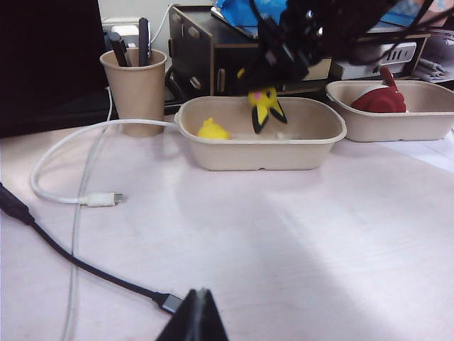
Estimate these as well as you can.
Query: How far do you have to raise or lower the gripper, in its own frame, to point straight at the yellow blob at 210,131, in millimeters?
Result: 51 millimeters down
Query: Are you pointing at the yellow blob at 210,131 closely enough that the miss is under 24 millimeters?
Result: no
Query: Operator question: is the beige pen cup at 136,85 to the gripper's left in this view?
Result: yes
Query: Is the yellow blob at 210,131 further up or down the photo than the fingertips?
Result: up
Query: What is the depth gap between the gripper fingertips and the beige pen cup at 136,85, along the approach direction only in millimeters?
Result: 294 millimeters
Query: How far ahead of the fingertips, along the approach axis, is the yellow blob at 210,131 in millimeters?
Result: 261 millimeters
